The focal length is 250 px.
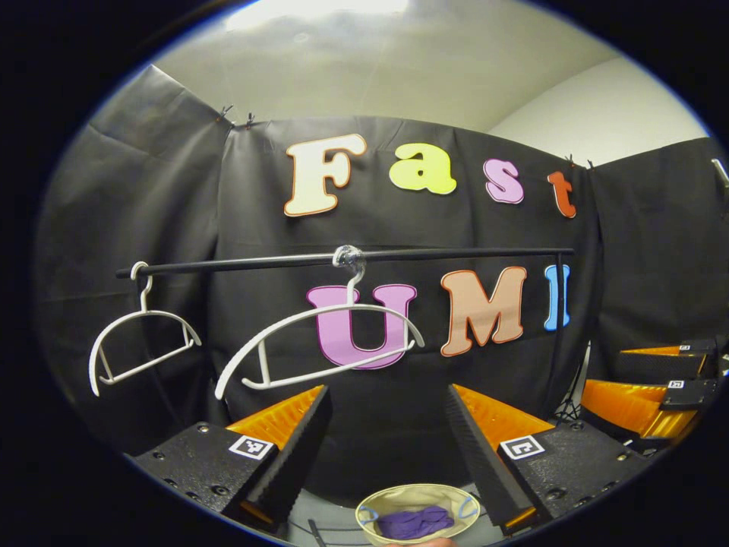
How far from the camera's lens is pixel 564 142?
108.5 centimetres

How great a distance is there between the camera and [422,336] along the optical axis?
673 millimetres

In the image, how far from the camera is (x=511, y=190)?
0.760 metres

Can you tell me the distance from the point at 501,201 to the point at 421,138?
40.6 cm

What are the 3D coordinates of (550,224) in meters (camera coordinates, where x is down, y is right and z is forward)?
(-0.230, 0.735, 0.741)

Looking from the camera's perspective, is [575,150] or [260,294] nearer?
[260,294]

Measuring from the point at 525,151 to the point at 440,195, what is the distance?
1.992 ft

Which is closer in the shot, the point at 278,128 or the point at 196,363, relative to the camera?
the point at 196,363

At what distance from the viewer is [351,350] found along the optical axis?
2.168 feet

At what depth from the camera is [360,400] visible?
0.640m

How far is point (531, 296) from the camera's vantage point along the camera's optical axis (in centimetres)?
68.3

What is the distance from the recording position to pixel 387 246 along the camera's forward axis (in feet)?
2.272

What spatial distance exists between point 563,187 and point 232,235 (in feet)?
4.352

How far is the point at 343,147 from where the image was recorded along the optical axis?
724mm

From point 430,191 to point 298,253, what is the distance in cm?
47.1

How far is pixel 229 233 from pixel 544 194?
3.949ft

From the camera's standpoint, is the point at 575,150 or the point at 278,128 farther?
the point at 575,150

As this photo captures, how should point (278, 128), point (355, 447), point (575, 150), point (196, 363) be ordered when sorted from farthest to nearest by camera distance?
point (575, 150) > point (278, 128) > point (355, 447) > point (196, 363)

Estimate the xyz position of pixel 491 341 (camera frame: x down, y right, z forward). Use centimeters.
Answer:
(24.5, 39.6, 66.1)

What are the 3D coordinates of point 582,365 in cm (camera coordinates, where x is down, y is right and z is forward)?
(55.3, 112.0, 78.6)

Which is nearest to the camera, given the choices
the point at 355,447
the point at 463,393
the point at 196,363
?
the point at 463,393

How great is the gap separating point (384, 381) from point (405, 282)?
13.54 inches

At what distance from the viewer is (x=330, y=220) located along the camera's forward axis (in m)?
0.702
